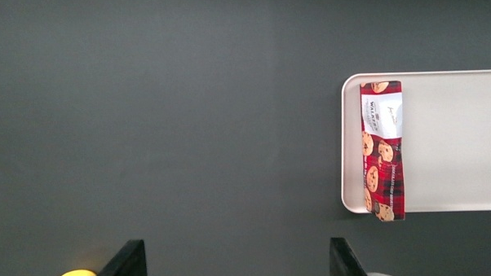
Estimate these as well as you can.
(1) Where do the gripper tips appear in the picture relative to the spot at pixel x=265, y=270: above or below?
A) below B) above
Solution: B
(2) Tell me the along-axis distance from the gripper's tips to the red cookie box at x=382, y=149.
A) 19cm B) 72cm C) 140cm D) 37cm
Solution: D
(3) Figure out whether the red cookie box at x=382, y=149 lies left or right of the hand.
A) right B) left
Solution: A
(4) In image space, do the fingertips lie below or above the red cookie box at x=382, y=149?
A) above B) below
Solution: B
